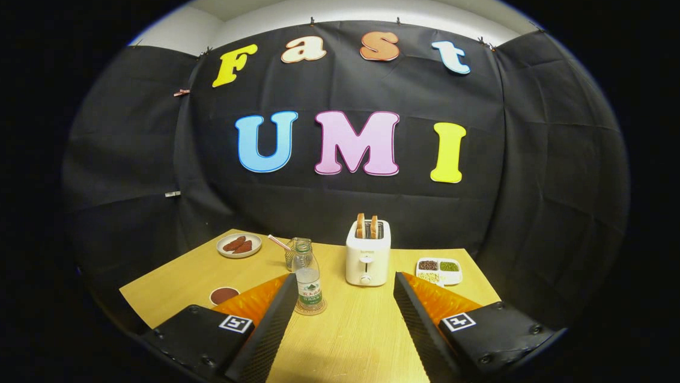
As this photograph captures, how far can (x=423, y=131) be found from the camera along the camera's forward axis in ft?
2.354

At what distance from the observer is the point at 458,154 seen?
71.4 cm

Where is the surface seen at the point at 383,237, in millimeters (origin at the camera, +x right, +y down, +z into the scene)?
(119, 145, 517)

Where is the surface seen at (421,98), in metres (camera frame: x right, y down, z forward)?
(0.335, -0.451, 0.689)

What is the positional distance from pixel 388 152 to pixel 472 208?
1.607ft

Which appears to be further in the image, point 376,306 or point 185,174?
point 185,174

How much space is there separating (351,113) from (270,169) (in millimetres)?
448

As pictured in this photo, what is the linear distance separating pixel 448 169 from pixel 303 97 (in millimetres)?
715

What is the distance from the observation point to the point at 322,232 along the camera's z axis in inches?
33.99

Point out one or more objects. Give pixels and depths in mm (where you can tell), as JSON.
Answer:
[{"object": "round brown coaster", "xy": [224, 295], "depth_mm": 338}, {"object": "clear bottle", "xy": [308, 284]}, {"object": "white toaster", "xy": [368, 253], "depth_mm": 473}, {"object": "wooden table", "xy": [348, 344]}, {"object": "glass cup", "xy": [289, 260]}]

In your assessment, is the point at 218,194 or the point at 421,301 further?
the point at 218,194

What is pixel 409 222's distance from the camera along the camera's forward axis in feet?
2.627

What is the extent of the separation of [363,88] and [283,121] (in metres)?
0.380

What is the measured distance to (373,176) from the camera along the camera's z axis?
0.780 metres

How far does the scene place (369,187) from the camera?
2.593ft

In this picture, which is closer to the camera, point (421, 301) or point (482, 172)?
point (421, 301)

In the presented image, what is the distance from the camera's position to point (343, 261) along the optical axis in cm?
65.5

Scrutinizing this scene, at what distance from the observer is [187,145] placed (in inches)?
35.19
